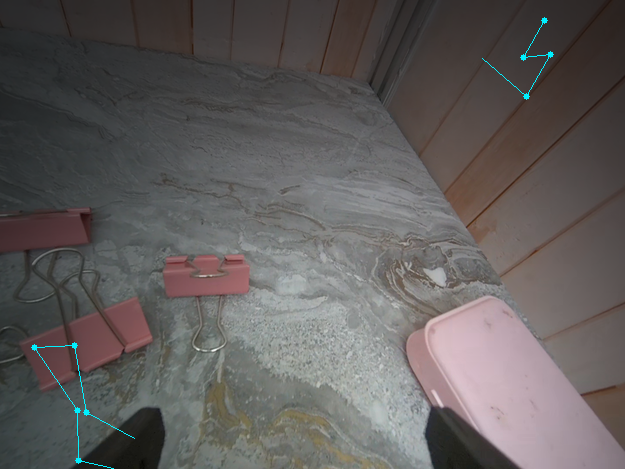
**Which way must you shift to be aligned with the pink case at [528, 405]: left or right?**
Right

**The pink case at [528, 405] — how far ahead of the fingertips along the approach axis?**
55 millimeters

